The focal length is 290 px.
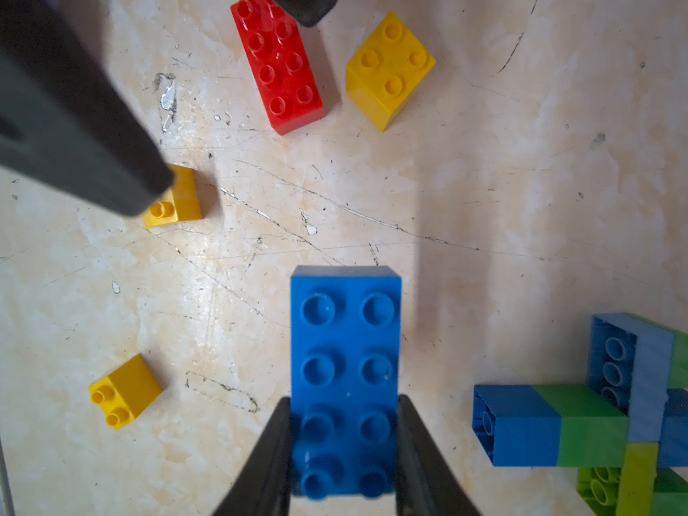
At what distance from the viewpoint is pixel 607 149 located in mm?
185

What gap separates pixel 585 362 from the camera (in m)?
0.206

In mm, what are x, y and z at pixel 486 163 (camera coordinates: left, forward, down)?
(-89, 185, -56)

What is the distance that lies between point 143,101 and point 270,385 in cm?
19.6

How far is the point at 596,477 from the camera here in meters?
0.206

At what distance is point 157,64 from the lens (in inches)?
6.88

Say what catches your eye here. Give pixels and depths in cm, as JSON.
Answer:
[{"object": "blue brick", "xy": [345, 340], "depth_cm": 8.3}]

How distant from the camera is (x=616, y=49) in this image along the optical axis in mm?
176

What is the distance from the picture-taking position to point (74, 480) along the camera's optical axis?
0.721ft

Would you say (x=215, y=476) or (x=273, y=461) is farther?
(x=215, y=476)

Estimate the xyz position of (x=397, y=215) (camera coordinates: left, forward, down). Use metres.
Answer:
(-0.034, 0.190, -0.026)

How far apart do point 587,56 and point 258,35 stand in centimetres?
19.3

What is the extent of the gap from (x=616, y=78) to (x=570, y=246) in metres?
0.097

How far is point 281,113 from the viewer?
0.516 ft

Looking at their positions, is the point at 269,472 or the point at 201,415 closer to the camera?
the point at 269,472

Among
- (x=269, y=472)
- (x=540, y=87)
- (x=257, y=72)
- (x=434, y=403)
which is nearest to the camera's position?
(x=269, y=472)

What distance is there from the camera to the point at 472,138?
0.600ft

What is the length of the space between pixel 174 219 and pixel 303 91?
9.9cm
